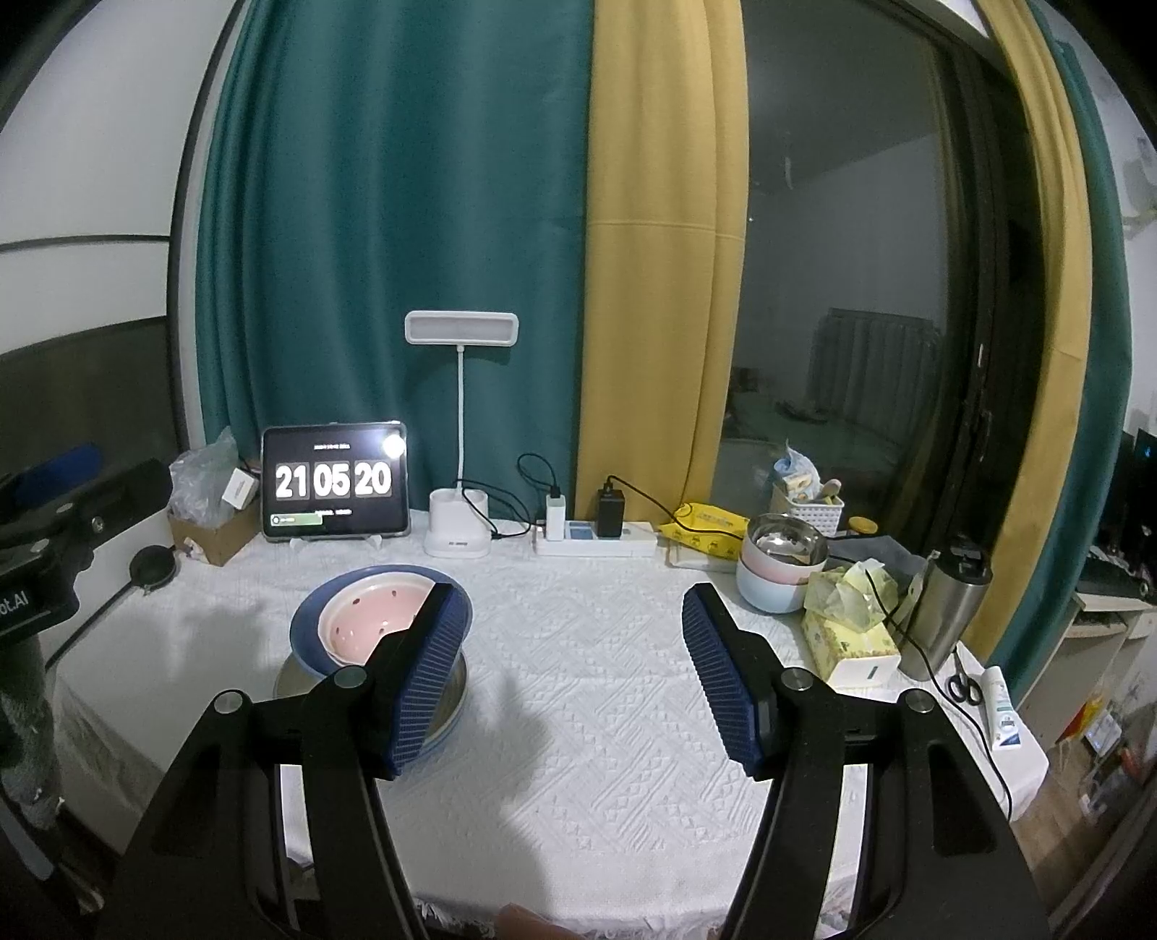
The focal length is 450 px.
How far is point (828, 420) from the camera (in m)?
1.082
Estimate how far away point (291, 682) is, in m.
0.342
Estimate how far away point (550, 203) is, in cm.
56.9
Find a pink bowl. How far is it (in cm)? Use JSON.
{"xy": [380, 605], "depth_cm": 39.5}
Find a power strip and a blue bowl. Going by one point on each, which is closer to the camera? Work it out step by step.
Power strip: at (636, 543), depth ~ 67.6 cm
Blue bowl: at (307, 648), depth ~ 31.0 cm
Depths: 31.0 < 67.6
Closer to the camera: blue bowl
